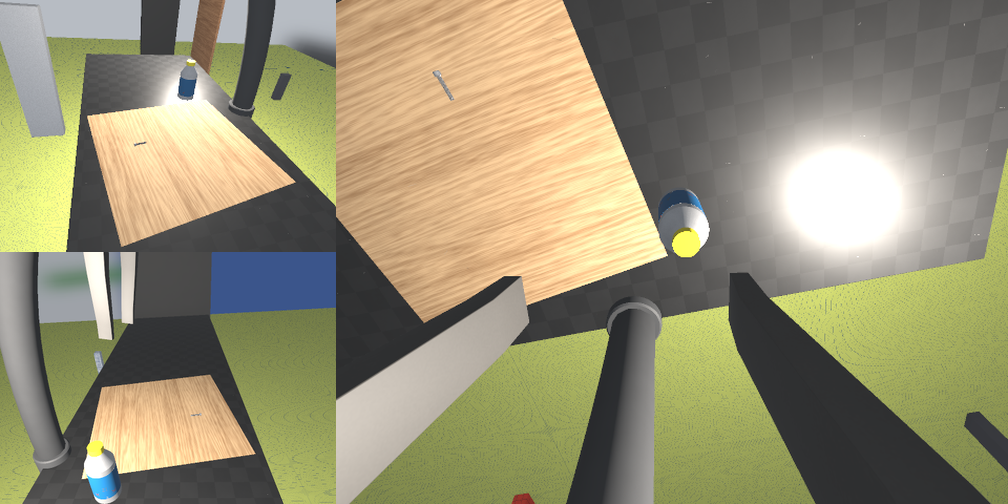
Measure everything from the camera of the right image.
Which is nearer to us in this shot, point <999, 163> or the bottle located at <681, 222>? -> The bottle located at <681, 222> is nearer the lens.
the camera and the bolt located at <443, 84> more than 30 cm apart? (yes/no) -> Yes
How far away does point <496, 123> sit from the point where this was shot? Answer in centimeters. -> Close to 42.7 cm.
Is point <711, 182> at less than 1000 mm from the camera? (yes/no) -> Yes
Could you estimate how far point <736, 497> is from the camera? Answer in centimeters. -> I'd say 232.4 cm.
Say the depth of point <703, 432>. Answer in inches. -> It's 80.5 in away.
